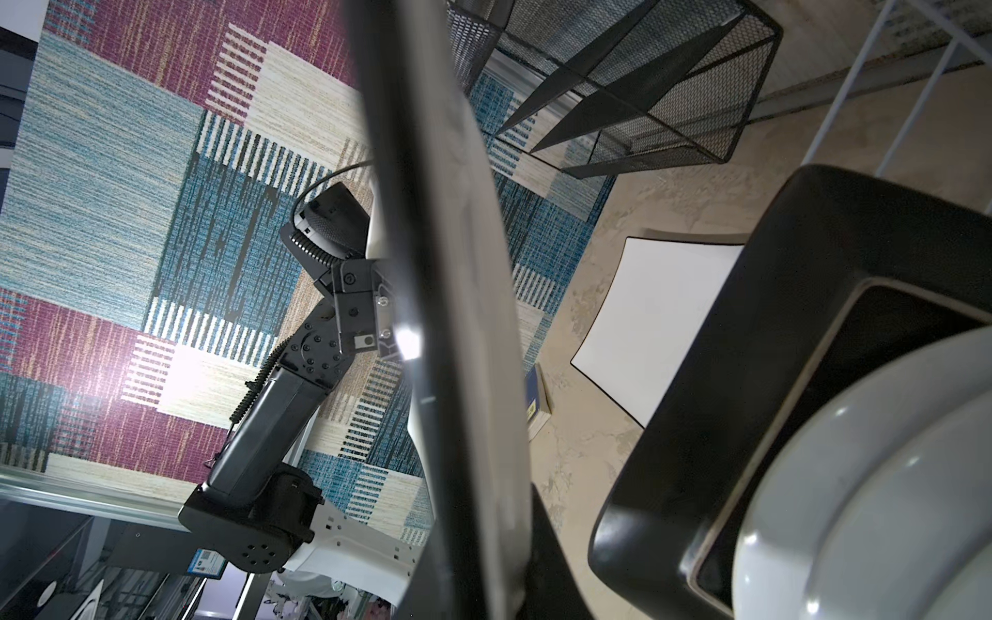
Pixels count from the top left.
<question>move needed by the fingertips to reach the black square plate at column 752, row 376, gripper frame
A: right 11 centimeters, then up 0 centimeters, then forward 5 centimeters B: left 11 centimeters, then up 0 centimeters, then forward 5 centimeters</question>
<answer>A</answer>
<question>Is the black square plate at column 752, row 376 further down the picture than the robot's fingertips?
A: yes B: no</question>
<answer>B</answer>
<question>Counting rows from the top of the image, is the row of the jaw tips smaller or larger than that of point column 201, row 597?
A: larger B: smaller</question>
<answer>B</answer>
